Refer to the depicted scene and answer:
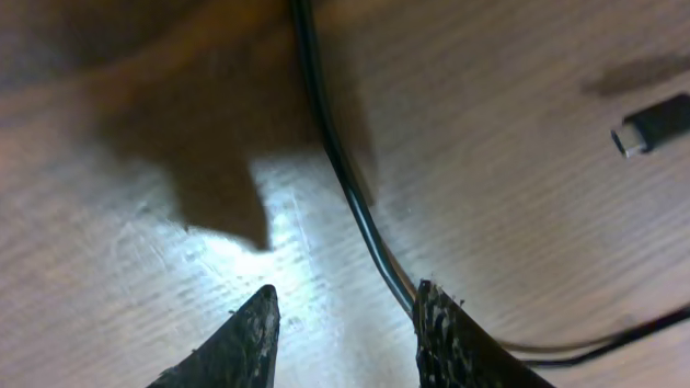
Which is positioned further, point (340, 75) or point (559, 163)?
point (559, 163)

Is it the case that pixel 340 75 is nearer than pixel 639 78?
Yes

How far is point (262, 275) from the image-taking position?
112mm

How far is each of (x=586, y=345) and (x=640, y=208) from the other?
8.1 centimetres

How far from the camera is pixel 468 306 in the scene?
0.469 feet

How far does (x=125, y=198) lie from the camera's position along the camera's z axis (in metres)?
0.090

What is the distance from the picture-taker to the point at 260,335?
8.8cm

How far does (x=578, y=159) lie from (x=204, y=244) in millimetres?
124

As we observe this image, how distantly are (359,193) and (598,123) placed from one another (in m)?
0.082

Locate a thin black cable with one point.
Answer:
(343,160)

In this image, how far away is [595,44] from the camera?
102mm

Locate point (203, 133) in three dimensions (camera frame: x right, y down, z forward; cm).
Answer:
(-3.5, -1.5, 8.7)

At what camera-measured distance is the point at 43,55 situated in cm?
7.2

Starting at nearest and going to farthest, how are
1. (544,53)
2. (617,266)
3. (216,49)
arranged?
(216,49), (544,53), (617,266)

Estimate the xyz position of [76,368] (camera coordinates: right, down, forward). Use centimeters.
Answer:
(-8.6, 5.6, 11.1)

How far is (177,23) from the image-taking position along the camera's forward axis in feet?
0.247

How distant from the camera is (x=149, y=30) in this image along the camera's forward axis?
7.5 centimetres

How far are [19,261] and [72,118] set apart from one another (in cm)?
4.3
